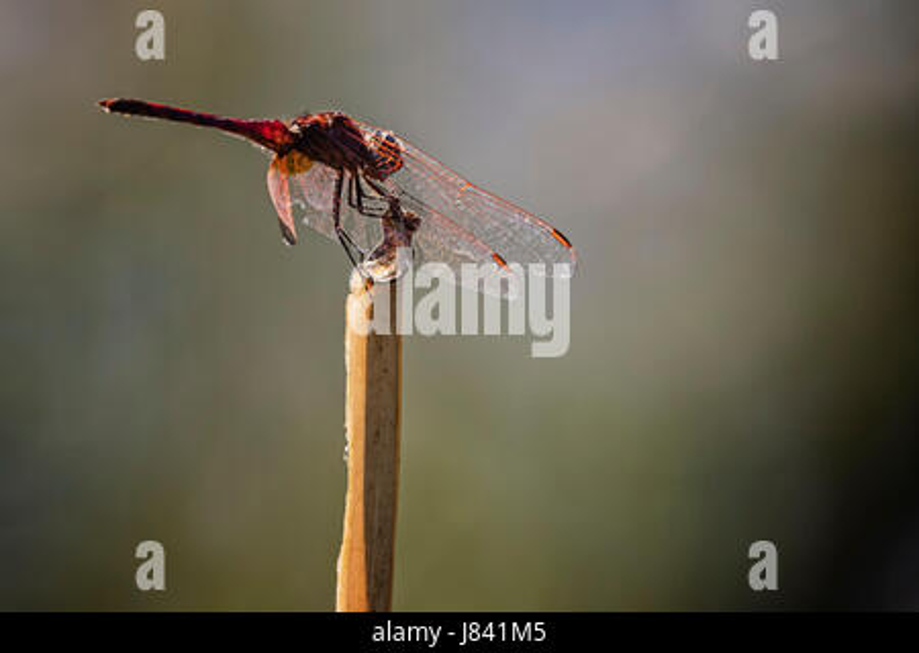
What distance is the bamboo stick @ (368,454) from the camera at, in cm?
The camera is 10.5 cm from the bamboo stick @ (368,454).
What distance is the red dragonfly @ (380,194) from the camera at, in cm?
The camera is 12.9 cm from the red dragonfly @ (380,194).
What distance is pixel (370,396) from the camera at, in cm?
The camera is 10.6 cm from pixel (370,396).
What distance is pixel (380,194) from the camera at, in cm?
The camera is 12.9 cm from pixel (380,194).
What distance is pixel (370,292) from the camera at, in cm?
The camera is 10.8 cm from pixel (370,292).
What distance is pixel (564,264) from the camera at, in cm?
The camera is 13.3 cm from pixel (564,264).
